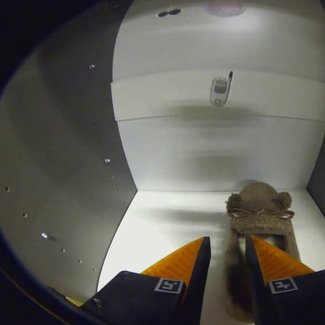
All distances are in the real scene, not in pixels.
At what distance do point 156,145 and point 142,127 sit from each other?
0.039 meters

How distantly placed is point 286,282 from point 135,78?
0.947ft

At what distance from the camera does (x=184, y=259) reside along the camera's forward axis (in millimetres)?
101

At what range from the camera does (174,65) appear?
7.60 inches

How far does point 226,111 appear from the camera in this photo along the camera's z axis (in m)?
0.205

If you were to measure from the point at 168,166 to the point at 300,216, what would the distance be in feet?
0.777

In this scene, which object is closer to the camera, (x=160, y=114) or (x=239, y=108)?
(x=239, y=108)

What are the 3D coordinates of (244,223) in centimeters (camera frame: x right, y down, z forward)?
(7.4, 6.9, 13.6)

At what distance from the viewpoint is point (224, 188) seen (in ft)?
0.907

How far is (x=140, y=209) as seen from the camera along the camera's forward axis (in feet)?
0.921

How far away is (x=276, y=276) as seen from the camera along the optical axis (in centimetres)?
5.6

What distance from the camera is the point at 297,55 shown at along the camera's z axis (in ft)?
0.408

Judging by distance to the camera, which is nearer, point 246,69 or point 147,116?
point 246,69

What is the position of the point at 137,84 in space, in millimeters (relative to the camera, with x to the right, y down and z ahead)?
(-47, -127, 221)

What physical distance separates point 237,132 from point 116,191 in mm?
215

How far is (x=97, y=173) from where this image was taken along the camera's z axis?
22.5 centimetres
